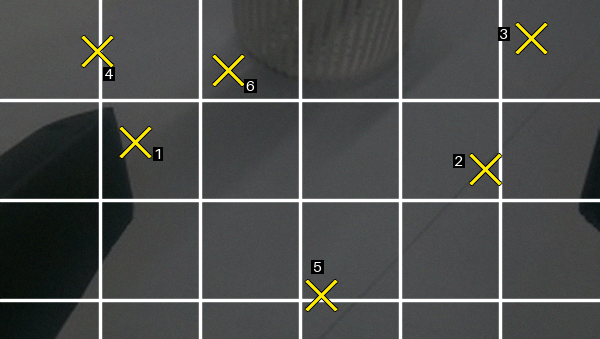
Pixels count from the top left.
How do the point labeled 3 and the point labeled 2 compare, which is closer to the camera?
Looks like the point labeled 2.

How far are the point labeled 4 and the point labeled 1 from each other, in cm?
Estimated: 7.2cm.

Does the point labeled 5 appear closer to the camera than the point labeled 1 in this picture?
yes

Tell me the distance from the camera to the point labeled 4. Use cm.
Around 27.8cm.

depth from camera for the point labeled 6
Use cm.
28.0cm or so.

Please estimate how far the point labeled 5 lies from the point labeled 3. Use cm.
Approximately 25.0cm.

